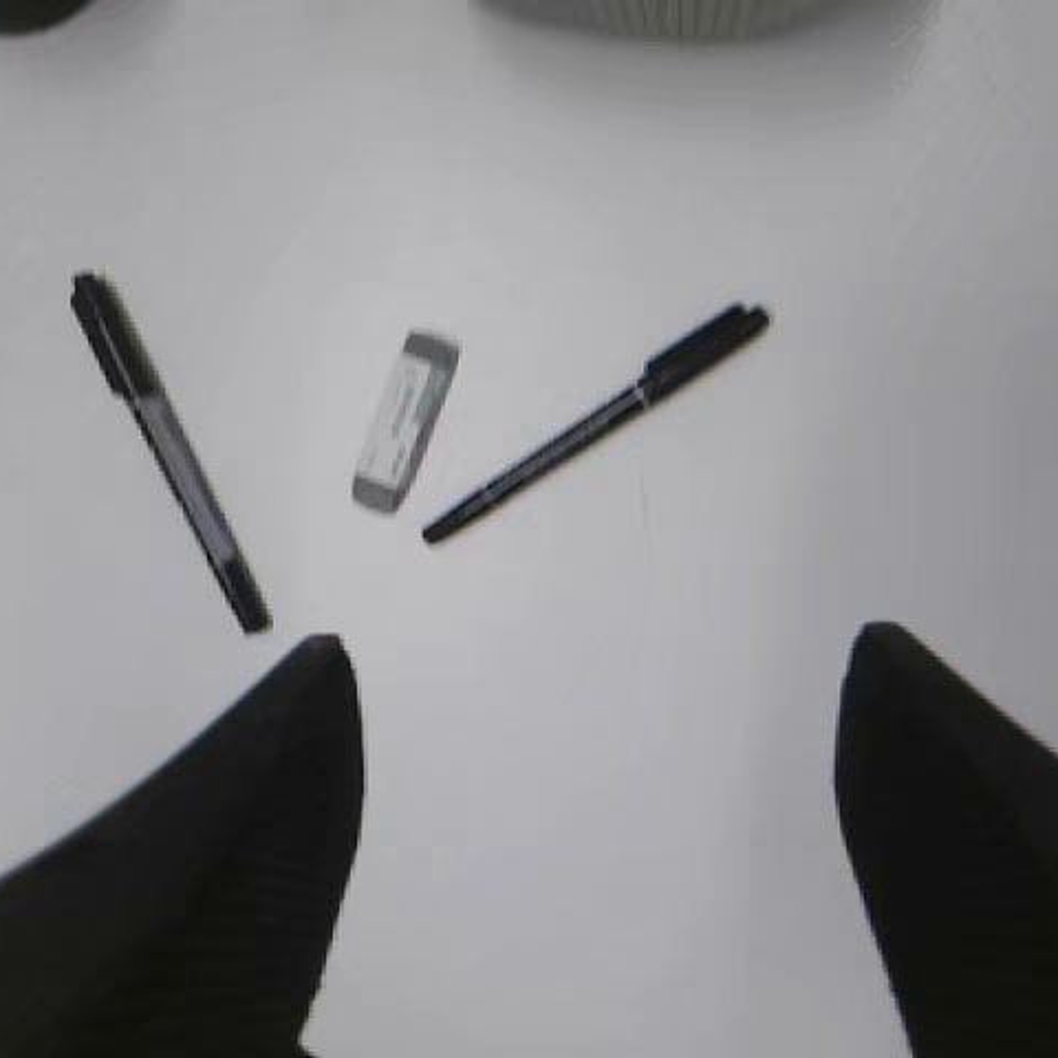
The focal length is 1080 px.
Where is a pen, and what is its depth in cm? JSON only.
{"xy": [732, 329], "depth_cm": 35.2}
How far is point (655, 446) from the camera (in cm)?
36.4
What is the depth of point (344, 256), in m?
0.367
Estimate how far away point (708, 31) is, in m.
0.325
